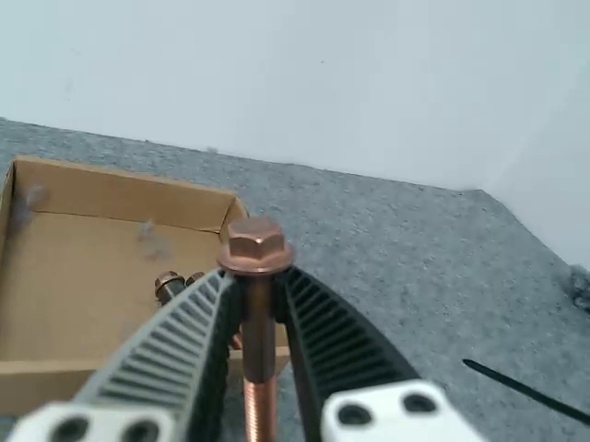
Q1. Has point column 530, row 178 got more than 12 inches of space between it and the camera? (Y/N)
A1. Y

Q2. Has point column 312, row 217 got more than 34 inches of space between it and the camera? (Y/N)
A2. N

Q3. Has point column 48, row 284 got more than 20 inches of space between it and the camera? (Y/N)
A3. N

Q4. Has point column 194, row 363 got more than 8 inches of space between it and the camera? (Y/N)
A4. N

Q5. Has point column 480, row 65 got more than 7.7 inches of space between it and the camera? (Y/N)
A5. Y

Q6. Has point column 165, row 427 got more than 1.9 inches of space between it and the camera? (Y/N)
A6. Y

